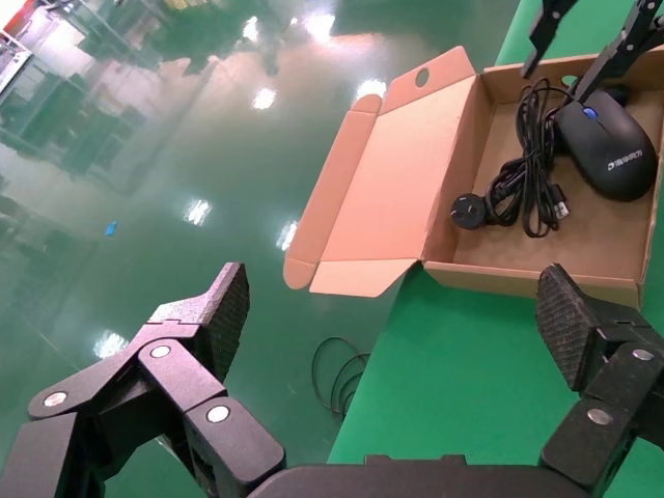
Prompt: Okay, the box versus the black mouse: which one's closer to the camera?
Response: The black mouse.

Prompt: Give an estimate of the overall length of the black mouse. No need to be exact.
Response: 10 cm.

Prompt: Guess how far the green cloth @ (x=463, y=393) is from the lens. No need to be exact.
Response: 41 cm.

